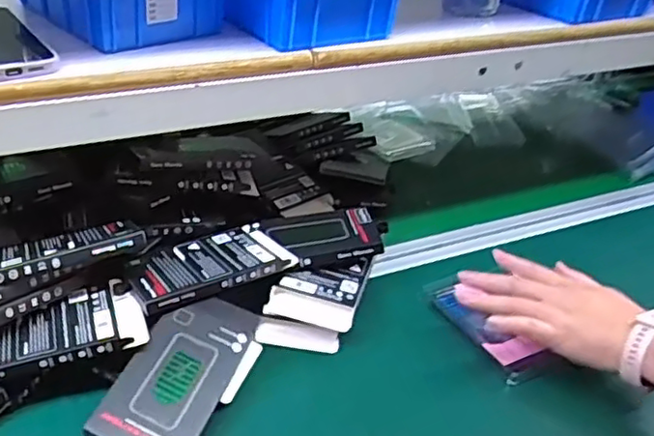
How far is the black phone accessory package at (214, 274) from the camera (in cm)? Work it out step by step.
Edge pixels: (135, 294), (281, 245)
True span ≈ 14.2 cm
Span in the image = sqrt((281 - 135)^2 + (294 - 245)^2) = 154 px
Focal length ≈ 650 px
Distance = focal length * true span / span in the image = 650 * 14.2 / 154 = 59.9 cm
